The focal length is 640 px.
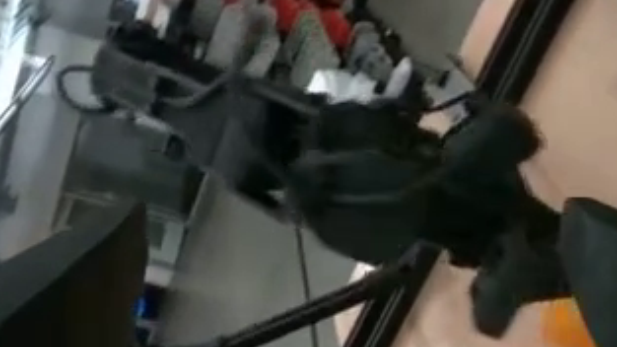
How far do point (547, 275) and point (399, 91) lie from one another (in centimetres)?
245.4

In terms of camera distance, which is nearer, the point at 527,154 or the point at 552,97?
the point at 527,154

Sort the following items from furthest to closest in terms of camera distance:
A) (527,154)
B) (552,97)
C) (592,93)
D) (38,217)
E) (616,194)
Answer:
(38,217), (552,97), (592,93), (616,194), (527,154)

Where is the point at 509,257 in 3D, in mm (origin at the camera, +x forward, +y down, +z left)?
(362, 46, -111)

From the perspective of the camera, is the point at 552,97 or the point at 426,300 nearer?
the point at 552,97

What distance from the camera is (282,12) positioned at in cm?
334.0

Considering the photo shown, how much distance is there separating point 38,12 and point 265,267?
269.6 centimetres

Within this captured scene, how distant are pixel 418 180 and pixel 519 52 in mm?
366

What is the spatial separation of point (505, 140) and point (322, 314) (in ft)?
1.43

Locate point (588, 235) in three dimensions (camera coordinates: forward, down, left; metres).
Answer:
(0.100, 0.009, -0.043)

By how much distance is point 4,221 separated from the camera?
5.02m

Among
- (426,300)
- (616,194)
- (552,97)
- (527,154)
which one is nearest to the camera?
(527,154)

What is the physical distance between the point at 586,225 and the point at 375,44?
3235mm

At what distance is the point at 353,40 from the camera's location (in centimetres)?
336.2

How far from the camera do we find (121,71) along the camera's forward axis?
515 mm

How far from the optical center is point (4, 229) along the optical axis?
5.04 meters

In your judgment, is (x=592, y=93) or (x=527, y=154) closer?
(x=527, y=154)

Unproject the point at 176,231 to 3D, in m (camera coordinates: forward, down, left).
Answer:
(5.410, 0.481, 1.120)

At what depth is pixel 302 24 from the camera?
318.0 cm

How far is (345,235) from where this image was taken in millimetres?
352

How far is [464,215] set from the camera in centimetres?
38.5

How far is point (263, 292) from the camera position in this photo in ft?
14.30

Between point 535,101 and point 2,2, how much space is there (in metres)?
4.86
